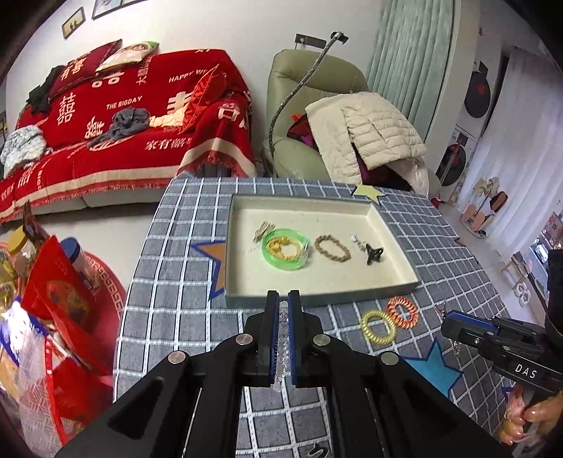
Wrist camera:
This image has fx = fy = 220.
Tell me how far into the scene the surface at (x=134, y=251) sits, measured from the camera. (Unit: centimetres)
About 95.7 centimetres from the camera.
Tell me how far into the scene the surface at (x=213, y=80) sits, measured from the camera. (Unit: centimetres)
About 81.7 centimetres from the camera.
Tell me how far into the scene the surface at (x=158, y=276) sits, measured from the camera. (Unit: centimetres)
About 27.0 centimetres from the camera.
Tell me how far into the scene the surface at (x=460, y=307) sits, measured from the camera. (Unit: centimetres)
About 30.3 centimetres from the camera.
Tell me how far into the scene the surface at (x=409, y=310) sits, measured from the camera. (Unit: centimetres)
About 29.1 centimetres from the camera.
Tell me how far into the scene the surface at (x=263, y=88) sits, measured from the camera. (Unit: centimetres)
About 137.8 centimetres from the camera.
